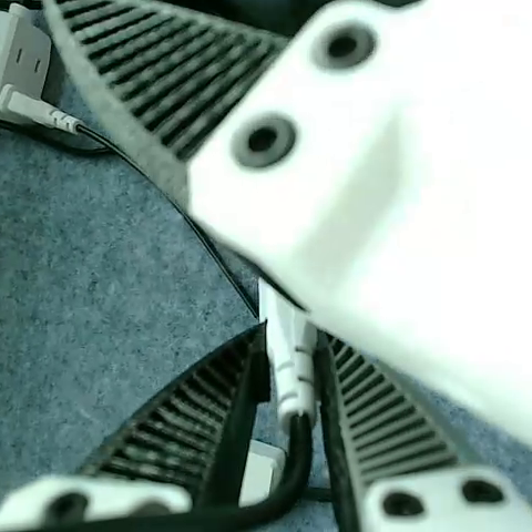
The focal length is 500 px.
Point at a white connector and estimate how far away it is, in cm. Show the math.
Position in the image: (292, 335)
Edge pixels: (268, 357), (314, 349)
Apparent size = √((314 − 268)² + (357 − 349)²) = 47 px
Physical size ≈ 1.2 cm
Depth = focal length × physical size / apparent size = 500 × 1.2 / 47 = 12.8 cm
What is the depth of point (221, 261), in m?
0.228
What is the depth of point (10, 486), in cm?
24.9
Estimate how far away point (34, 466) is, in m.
0.246
